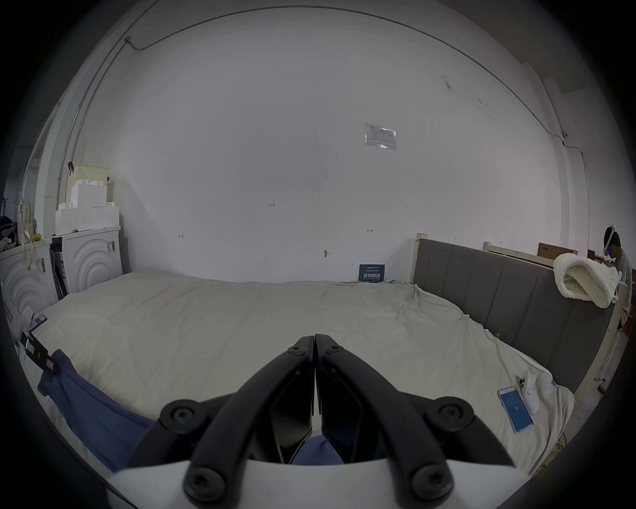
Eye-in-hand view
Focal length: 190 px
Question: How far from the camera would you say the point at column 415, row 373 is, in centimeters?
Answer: 38.8 centimeters

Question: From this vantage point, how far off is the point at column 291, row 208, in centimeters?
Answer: 109.3 centimeters

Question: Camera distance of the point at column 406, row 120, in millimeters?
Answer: 1024 millimeters

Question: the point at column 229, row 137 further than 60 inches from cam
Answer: No

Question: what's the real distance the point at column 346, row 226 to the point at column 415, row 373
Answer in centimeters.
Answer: 89.6 centimeters

